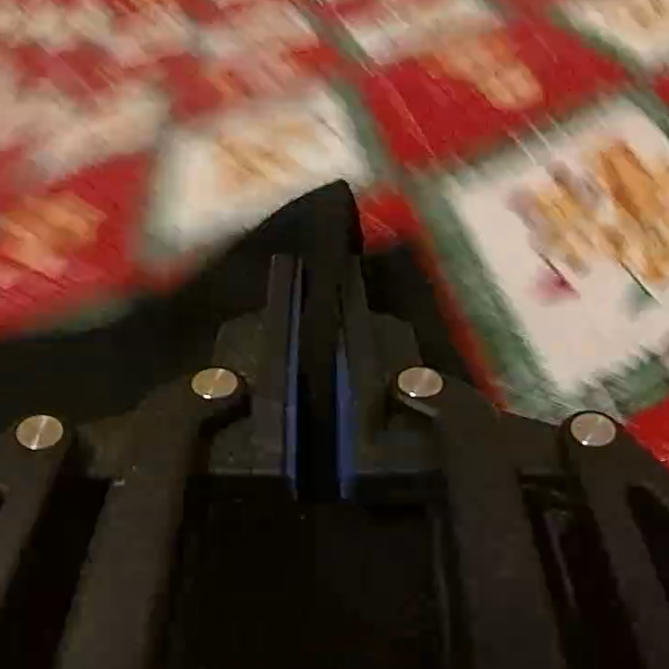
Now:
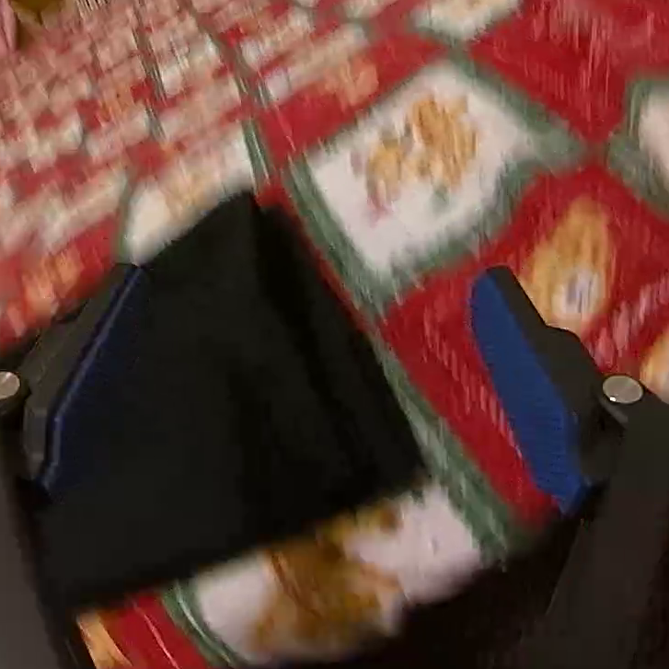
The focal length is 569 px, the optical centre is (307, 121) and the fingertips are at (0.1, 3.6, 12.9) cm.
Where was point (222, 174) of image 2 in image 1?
[305, 145]
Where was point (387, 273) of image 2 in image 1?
[569, 383]
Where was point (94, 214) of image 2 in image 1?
[118, 141]
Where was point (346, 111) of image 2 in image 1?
[496, 118]
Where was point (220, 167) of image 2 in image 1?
[302, 133]
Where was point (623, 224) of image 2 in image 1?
out of view
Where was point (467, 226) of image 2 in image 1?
out of view
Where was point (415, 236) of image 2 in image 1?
[605, 337]
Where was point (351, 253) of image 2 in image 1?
[517, 338]
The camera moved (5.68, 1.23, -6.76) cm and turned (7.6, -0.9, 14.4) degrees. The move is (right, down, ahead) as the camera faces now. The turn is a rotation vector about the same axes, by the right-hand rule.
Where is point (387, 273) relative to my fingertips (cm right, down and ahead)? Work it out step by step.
Match in image 1: (569, 383)
Lens distortion: too large to triangulate
Depth: about 17.4 cm
Right of the camera: about 2.6 cm
Down from the camera: about 4.8 cm
Offset = (right, down, depth) - fingertips = (2.6, 4.8, 17.4) - (0.1, 3.6, 12.9) = (2.5, 1.2, 4.5) cm
Between the fingers? no
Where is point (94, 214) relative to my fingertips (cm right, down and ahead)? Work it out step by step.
Match in image 1: (118, 141)
Lens distortion: too large to triangulate
Depth: about 35.7 cm
Right of the camera: about -14.2 cm
Down from the camera: about 6.2 cm
Offset = (right, down, depth) - fingertips = (-14.2, 6.2, 35.7) - (0.1, 3.6, 12.9) = (-14.3, 2.6, 22.8) cm
Between the fingers? no
